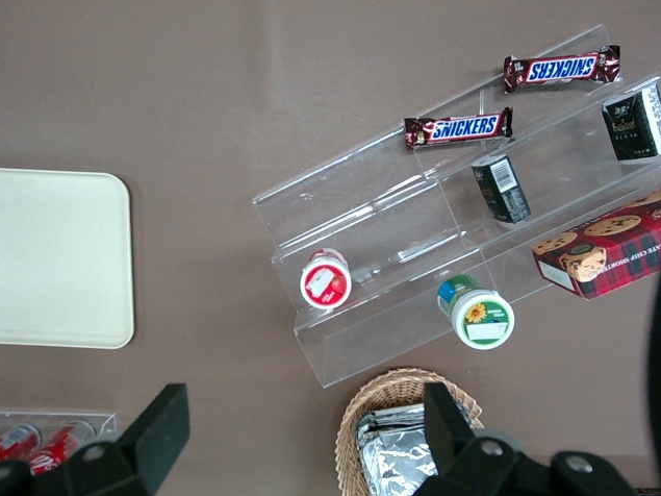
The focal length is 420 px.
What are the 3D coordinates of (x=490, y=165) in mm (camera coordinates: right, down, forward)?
(171, -89, 439)

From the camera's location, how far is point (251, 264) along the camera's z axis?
0.592 m

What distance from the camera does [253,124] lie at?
558 mm

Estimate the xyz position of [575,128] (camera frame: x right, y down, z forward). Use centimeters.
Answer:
(32.2, -15.7, 54.2)

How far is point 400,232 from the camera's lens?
0.580 m

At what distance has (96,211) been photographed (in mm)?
588

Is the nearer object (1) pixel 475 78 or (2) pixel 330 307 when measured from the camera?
(2) pixel 330 307

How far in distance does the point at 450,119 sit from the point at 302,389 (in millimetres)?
434

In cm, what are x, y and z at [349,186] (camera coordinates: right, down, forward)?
(2.6, -8.5, 56.5)

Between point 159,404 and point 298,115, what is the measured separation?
0.485 m

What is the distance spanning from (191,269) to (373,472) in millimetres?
366

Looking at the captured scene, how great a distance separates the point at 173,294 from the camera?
60.4 centimetres

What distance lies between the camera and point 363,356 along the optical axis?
1.699ft

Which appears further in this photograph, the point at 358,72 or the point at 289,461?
the point at 289,461

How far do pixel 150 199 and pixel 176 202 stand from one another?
37 mm

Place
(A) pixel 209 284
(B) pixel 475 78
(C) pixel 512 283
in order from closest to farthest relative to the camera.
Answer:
1. (C) pixel 512 283
2. (B) pixel 475 78
3. (A) pixel 209 284

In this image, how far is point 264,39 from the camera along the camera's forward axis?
53.9cm

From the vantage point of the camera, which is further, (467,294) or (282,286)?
(282,286)

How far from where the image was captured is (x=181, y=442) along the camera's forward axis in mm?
135

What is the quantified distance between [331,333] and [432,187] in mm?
247

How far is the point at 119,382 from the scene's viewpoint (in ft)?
2.082

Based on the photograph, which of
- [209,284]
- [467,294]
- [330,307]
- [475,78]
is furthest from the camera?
[209,284]

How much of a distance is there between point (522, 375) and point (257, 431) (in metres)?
0.406
